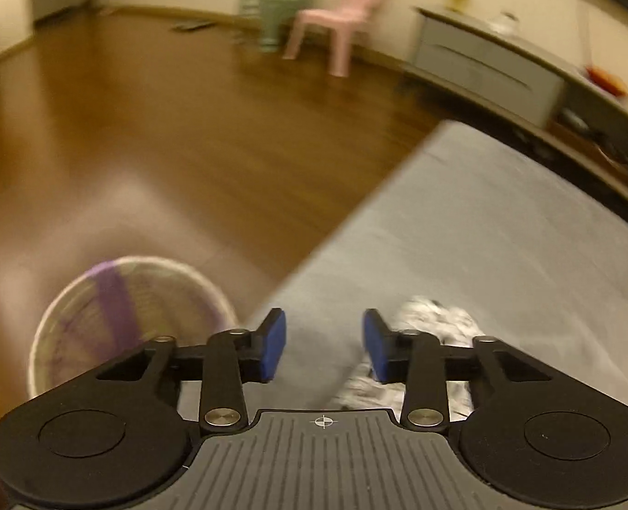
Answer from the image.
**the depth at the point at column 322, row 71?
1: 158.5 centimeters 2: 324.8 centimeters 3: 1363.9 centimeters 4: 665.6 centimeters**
1

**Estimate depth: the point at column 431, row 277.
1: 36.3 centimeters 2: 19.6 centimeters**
2

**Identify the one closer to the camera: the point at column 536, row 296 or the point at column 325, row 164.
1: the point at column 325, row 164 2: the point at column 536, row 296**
2

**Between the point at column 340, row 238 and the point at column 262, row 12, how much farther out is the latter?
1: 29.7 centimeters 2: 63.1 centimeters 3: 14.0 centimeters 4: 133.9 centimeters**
4

